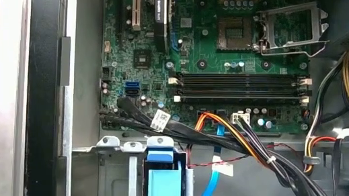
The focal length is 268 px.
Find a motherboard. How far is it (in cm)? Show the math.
Pixel: (240, 39)
Opposite edges: (103, 43), (316, 50)
Size in pixels = √((316 − 103)² + (50 − 43)²) = 213 px
True size ≈ 24.6 cm
Depth = focal length × true size / size in pixels = 268 × 24.6 / 213 = 31.0 cm
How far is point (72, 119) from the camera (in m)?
0.171
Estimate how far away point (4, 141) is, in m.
0.347
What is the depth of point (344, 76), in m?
0.290
